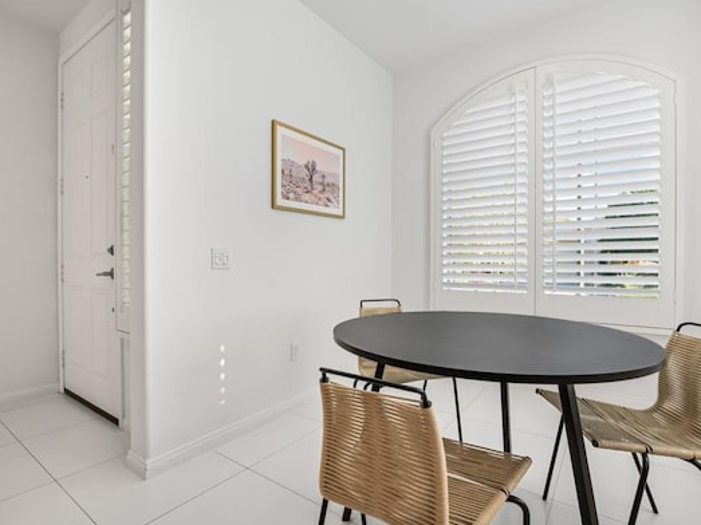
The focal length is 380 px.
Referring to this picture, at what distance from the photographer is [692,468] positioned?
200cm

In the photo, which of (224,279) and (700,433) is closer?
(700,433)

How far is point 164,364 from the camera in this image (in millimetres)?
1882

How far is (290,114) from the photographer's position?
2.65 metres

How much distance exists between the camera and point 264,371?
247cm

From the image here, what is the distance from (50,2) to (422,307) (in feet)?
12.2

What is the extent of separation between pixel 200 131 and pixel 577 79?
108 inches

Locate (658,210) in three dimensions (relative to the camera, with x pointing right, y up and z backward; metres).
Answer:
(2.06, 0.34, -2.63)

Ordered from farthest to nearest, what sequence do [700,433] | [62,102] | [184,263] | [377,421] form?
[62,102] → [184,263] → [700,433] → [377,421]

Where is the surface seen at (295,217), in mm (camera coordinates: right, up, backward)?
(-397, 320, -2694)

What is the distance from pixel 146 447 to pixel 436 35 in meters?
3.54

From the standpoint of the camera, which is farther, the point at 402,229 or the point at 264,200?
the point at 402,229

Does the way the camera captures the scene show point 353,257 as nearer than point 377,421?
No

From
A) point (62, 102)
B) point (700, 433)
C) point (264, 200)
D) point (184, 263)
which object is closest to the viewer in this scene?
point (700, 433)

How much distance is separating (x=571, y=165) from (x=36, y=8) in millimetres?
4070

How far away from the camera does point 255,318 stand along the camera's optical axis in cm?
239

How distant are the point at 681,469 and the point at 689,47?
2.61 m

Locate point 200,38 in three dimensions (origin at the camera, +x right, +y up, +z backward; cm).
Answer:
(-83, 123, -205)

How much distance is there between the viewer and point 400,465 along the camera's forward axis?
95 cm

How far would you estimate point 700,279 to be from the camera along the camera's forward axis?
2.56 metres

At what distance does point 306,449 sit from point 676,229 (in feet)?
9.00

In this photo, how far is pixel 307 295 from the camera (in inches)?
111

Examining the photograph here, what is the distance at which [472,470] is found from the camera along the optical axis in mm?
1189
